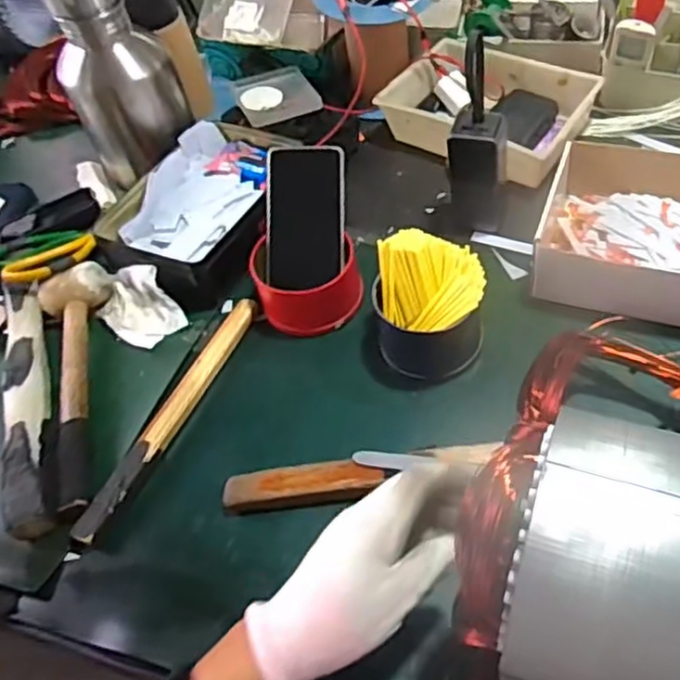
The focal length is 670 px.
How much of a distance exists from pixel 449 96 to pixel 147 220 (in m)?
0.42

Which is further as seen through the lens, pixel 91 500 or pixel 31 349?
pixel 31 349

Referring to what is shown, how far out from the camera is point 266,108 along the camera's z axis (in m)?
0.90

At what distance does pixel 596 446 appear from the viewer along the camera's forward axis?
20.61 inches

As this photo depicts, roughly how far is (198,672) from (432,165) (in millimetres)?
637

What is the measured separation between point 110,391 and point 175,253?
159 mm

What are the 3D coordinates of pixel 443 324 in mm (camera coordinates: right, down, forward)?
(99, -16, 612)

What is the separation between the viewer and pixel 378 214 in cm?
77.8

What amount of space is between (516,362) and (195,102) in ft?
1.85

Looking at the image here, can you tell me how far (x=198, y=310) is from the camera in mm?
745

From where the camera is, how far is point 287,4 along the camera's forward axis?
931 millimetres

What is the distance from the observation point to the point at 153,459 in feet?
2.09

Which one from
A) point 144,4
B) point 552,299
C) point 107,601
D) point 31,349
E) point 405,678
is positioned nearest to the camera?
point 405,678

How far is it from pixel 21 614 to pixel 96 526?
0.08 m

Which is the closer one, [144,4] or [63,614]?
[63,614]

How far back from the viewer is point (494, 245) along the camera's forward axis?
0.73 metres

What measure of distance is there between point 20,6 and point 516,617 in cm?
115.3

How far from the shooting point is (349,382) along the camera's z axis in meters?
0.66

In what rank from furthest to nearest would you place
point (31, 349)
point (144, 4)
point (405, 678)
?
point (144, 4) → point (31, 349) → point (405, 678)

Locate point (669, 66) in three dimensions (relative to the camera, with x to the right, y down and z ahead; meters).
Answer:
(0.425, -0.354, 0.786)

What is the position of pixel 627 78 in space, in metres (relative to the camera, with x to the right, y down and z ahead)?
(0.369, -0.337, 0.791)

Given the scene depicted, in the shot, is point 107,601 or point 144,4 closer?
point 107,601

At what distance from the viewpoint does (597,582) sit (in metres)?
0.31
